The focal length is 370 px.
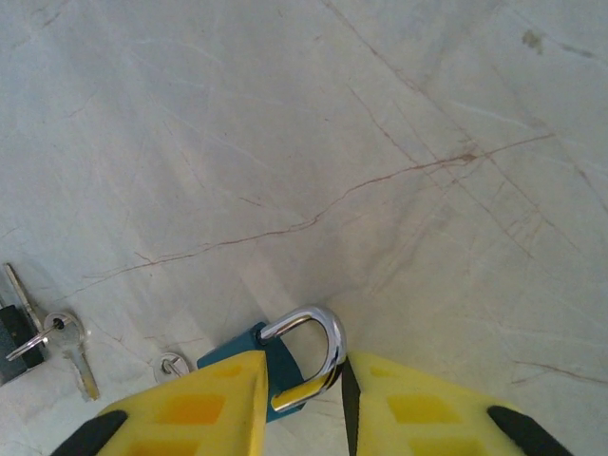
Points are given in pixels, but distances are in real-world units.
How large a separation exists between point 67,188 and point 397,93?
11.4 cm

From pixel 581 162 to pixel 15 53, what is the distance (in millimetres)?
163

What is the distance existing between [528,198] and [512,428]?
0.133 ft

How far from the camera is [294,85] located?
8.5cm

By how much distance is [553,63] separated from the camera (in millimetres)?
64

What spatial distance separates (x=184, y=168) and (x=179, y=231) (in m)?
0.019

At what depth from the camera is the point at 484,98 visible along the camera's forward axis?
7.0 centimetres

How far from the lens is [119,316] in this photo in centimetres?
13.3

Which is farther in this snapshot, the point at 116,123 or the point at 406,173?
the point at 116,123

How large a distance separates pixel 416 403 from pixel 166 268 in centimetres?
8.3

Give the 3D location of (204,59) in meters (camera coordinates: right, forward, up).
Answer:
(-0.024, 0.093, 0.043)

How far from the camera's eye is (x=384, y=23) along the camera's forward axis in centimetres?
7.4

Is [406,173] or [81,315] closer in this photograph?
[406,173]

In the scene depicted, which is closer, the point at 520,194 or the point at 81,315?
the point at 520,194

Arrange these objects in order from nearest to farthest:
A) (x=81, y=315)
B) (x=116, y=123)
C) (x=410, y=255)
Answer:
(x=410, y=255) < (x=116, y=123) < (x=81, y=315)

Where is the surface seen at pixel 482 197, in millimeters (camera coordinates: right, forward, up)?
(36, 74, 6)

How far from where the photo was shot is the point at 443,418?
0.197 ft

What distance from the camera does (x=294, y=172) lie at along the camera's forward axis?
9.0 centimetres

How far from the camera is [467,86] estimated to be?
0.231 ft

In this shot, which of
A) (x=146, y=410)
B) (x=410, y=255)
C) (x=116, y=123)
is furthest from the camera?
(x=116, y=123)

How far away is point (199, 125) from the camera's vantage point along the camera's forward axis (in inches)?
3.89

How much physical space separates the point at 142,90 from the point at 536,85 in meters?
0.096

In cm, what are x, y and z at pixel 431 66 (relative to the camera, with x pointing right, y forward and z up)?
(2.6, 7.2, 3.2)
